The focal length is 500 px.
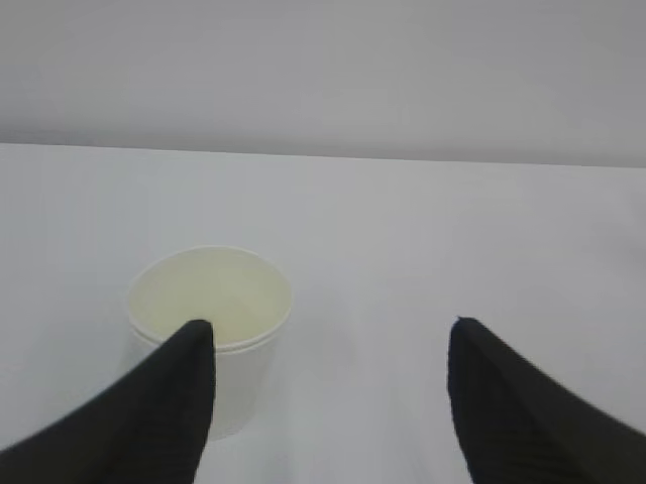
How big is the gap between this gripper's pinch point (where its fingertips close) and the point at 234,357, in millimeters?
110

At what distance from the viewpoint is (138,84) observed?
0.480 m

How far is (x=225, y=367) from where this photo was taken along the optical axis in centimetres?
22.2

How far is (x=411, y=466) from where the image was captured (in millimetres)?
273

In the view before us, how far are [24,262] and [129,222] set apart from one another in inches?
3.10

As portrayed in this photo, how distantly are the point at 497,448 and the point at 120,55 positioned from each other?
0.473 metres

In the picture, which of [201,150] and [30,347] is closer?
[30,347]

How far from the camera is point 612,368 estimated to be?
345mm

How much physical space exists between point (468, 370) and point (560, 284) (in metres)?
0.346

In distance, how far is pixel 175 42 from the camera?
45.9 cm

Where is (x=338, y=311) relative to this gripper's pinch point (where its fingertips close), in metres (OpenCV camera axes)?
(0.009, 0.030, 0.235)

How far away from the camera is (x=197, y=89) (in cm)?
49.0

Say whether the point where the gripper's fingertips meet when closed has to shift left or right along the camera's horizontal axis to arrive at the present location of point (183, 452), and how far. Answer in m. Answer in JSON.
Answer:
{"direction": "left", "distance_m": 0.030}

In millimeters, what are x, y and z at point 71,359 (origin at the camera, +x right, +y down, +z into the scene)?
(-150, 80, 298)

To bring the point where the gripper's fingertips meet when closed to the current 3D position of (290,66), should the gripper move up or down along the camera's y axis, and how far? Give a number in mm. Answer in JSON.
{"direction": "up", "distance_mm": 187}

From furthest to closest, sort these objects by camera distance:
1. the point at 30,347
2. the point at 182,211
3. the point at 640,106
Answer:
1. the point at 640,106
2. the point at 182,211
3. the point at 30,347

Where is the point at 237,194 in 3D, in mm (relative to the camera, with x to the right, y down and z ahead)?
(-78, -29, 454)

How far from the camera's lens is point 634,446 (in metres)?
0.069

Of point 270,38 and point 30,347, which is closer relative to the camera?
point 30,347

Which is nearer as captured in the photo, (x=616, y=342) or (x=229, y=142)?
(x=616, y=342)

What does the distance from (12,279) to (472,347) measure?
1.114 feet

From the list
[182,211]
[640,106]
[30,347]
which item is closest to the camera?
[30,347]

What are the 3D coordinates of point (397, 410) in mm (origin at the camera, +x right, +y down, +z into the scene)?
(44, 111, 299)

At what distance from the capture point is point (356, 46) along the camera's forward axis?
1.576ft

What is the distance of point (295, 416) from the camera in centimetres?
28.7

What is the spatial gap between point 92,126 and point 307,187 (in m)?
0.228

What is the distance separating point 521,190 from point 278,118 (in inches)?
10.44
